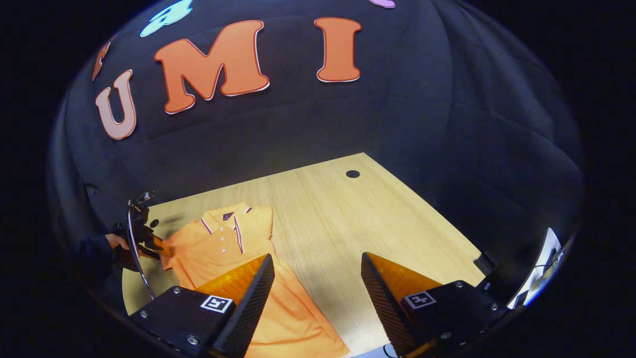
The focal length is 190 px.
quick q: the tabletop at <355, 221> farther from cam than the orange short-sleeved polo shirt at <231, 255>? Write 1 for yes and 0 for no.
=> 1
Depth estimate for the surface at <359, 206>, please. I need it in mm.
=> Approximately 501 mm.
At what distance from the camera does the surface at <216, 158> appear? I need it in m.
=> Somewhere near 0.559 m.
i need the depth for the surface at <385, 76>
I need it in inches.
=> Estimated at 20.4 in.
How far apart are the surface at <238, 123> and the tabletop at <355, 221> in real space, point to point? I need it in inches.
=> It comes to 18.7 in.
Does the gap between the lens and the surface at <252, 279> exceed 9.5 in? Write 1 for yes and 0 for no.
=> 0
